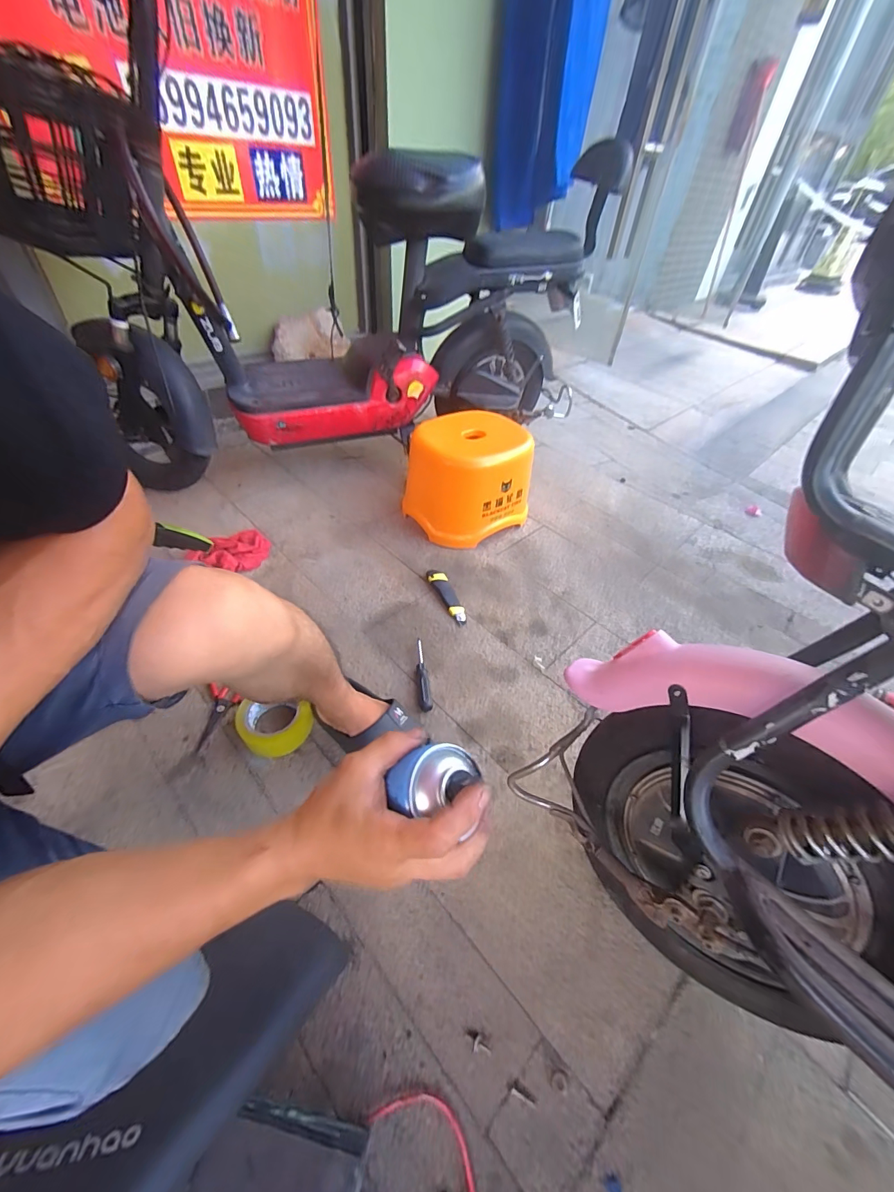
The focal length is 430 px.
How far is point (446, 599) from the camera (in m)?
0.944
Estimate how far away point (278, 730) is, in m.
0.689
